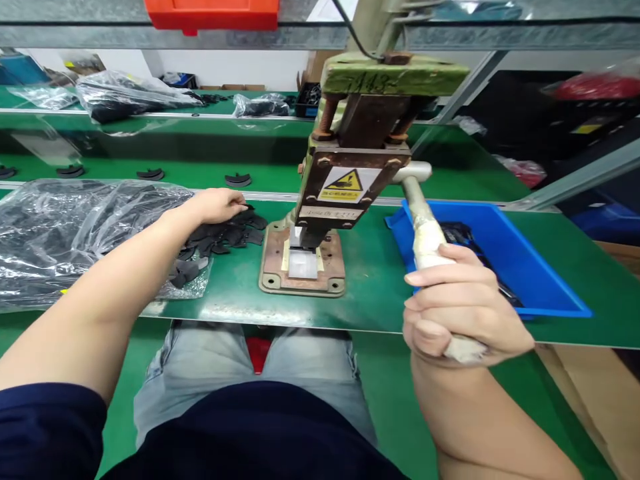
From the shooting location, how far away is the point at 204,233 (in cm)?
44.5

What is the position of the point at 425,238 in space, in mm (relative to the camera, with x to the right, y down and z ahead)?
(98, -2, 246)

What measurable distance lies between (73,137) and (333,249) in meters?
2.437

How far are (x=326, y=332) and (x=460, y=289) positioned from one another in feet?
1.487

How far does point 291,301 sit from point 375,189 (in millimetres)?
304

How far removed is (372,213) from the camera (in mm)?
614

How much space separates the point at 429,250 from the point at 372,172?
111 mm

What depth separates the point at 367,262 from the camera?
1.707ft

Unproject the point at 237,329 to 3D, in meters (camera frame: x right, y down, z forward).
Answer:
(-0.213, 0.314, 0.525)

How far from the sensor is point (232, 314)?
36.0 cm

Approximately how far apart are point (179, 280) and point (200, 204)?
0.204 meters

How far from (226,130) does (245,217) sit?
862mm

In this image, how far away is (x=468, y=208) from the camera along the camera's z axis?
2.222 feet

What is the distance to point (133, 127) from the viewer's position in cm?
82.7

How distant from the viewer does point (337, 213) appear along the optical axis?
276mm

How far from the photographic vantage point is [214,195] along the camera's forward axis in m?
0.338

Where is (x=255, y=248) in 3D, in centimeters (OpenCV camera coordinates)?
(-14.4, 2.6, 46.3)

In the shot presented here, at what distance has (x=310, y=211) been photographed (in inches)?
10.46
